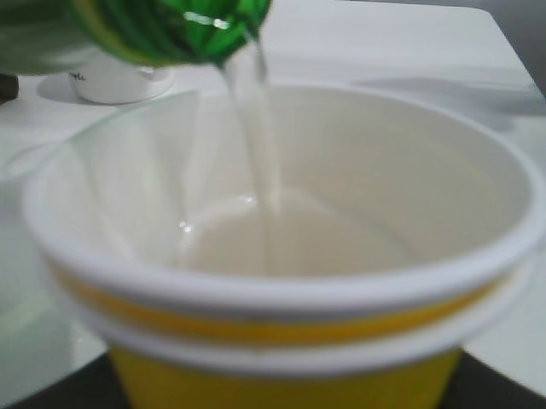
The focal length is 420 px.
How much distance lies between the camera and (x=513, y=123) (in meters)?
0.32

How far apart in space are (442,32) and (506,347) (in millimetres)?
409

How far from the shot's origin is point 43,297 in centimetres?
19.0

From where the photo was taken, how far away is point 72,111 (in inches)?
13.05

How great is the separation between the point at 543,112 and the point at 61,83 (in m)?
0.40

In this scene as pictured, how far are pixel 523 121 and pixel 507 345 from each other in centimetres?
21.0

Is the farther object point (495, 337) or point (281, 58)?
point (281, 58)

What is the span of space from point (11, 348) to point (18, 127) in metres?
0.20

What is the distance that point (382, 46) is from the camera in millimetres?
449

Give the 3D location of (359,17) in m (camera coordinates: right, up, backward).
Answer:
(0.108, 0.217, -0.529)

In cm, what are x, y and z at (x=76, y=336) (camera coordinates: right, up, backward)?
(-8.1, -6.0, -17.5)

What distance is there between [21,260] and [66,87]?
209 mm

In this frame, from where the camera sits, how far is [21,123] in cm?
31.8

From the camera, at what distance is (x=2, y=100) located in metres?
0.34

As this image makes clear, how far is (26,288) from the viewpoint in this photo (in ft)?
0.64

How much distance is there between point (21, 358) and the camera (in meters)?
0.17

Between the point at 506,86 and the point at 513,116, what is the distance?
0.06 meters

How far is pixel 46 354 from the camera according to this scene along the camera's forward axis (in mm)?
168

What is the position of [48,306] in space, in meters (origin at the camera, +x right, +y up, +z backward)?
(-0.099, -0.051, -0.186)
